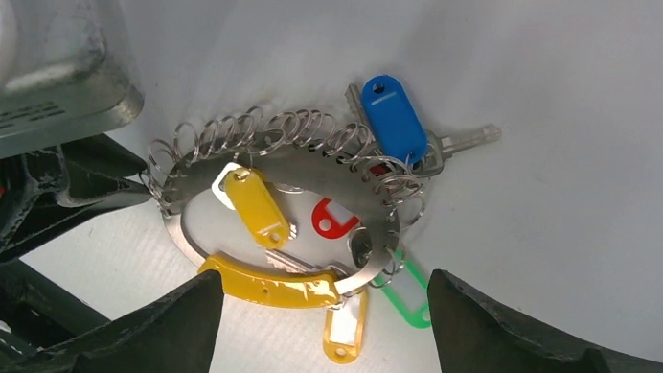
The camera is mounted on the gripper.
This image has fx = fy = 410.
(1) Does the blue-headed key lie closer than 5 centimetres to the tips of the claw? Answer yes or no.
Solution: no
